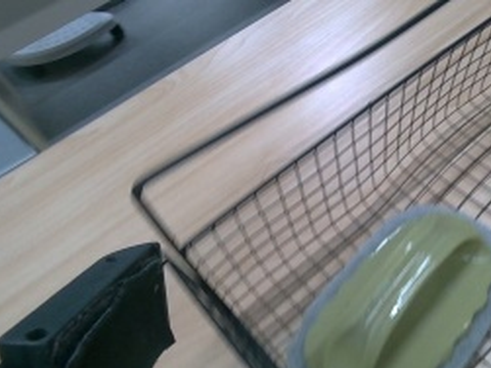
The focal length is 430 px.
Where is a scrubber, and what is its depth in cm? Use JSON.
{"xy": [401, 316], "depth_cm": 19.2}
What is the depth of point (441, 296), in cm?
20.7
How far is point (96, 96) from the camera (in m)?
1.418
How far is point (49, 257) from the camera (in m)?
0.315
